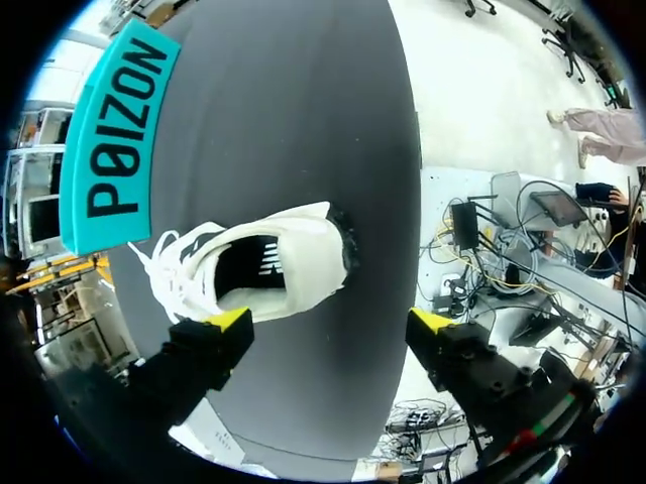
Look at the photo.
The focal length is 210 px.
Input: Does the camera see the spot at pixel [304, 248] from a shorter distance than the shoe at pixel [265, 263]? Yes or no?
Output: yes
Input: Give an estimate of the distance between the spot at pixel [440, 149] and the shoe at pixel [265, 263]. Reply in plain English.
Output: In the real scene, the spot at pixel [440, 149] and the shoe at pixel [265, 263] are separated by 96.0 centimetres, point to point.
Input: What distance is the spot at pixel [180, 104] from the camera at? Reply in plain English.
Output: The scene depth at the spot at pixel [180, 104] is 23.3 centimetres.
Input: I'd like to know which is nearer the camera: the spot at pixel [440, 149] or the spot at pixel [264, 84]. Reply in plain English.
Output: Looking at the spot at pixel [440, 149] and the spot at pixel [264, 84], the camera sits closer to the spot at pixel [264, 84].
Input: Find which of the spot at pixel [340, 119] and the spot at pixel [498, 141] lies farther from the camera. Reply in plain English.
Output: Of the spot at pixel [340, 119] and the spot at pixel [498, 141], the more distant from the viewpoint is the spot at pixel [498, 141].
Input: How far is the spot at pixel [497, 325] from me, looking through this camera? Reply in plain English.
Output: Along the camera's viewing axis, the spot at pixel [497, 325] is 60.7 centimetres out.
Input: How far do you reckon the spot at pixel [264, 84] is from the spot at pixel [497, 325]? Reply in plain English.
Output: The spot at pixel [264, 84] and the spot at pixel [497, 325] sit about 103.5 centimetres from each other.
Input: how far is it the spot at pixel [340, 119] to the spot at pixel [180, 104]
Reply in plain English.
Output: distance from the spot at pixel [340, 119] to the spot at pixel [180, 104] is roughly 27.0 centimetres
